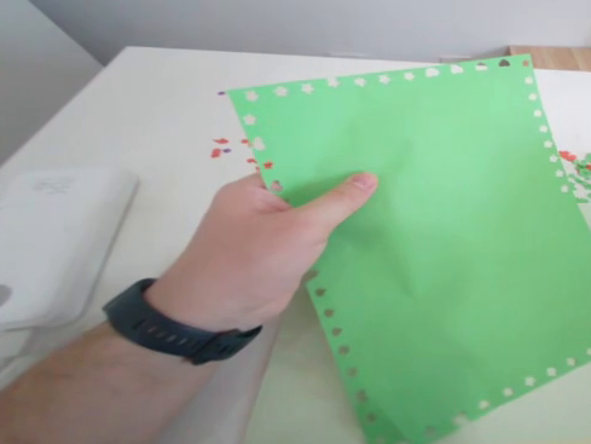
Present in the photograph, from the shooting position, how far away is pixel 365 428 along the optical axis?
249 mm

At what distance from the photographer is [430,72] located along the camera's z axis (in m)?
0.240

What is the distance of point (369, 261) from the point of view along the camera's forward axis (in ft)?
0.882

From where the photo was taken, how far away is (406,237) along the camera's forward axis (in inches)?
10.40

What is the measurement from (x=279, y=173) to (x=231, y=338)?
4.51 inches

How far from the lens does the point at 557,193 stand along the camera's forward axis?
0.247 metres

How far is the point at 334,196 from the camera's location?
243 mm

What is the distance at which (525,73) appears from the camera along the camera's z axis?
0.231 meters

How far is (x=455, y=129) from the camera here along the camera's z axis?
0.247 m

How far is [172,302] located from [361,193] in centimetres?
10.9

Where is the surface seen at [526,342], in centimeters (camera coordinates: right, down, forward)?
(14.1, 11.2, 23.3)

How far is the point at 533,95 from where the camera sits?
0.236 metres

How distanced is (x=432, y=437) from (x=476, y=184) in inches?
8.01

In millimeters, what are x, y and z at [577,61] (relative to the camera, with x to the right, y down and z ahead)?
(625, -516, 700)

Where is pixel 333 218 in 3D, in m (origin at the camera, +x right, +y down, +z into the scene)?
(0.019, -0.002, 0.235)
